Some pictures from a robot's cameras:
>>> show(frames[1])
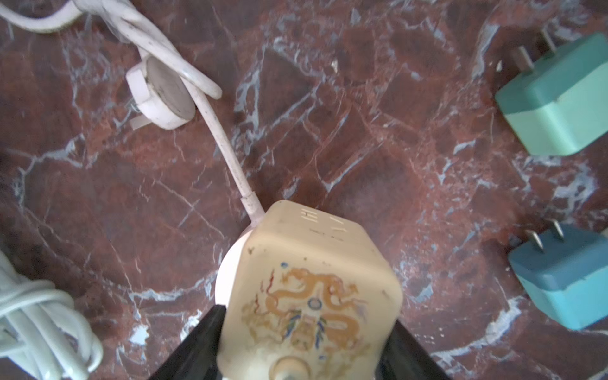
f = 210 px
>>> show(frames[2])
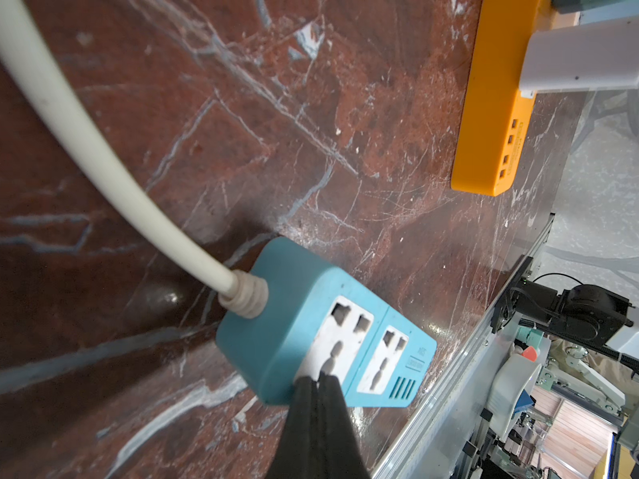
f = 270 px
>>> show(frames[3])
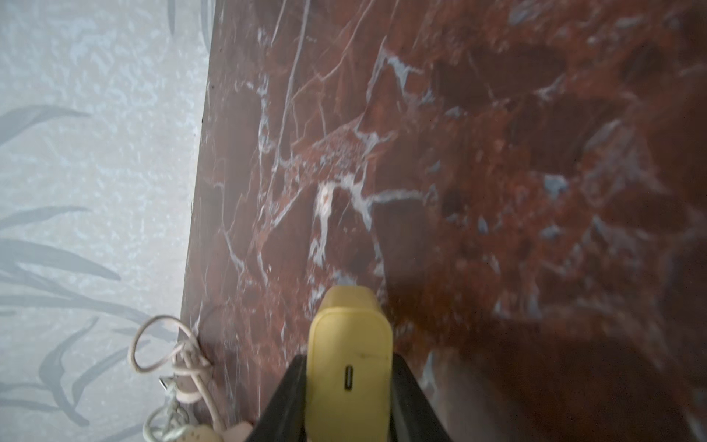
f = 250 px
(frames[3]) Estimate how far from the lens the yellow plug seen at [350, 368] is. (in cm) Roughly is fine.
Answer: 8 centimeters
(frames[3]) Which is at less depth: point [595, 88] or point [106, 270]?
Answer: point [595, 88]
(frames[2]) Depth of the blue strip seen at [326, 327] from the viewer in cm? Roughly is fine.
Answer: 10 centimeters
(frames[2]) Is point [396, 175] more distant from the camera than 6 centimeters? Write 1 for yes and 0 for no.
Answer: 1
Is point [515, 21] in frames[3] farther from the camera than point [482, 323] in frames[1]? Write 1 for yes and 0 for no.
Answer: 0
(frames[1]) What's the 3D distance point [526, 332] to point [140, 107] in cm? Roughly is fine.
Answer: 30 centimeters
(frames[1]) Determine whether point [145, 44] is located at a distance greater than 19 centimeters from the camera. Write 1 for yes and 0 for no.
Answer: 0
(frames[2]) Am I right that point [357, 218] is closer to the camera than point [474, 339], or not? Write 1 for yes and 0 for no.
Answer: 1
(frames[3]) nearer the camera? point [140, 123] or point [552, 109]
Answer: point [552, 109]
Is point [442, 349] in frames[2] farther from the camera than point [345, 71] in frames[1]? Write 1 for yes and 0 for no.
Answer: 1
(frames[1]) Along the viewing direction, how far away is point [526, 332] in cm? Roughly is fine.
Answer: 16 centimeters
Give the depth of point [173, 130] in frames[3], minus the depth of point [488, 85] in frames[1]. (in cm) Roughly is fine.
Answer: 26 centimeters
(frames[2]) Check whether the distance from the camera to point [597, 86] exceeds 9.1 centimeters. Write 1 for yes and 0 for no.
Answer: 1
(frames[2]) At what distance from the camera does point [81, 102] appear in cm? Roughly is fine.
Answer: 6 centimeters
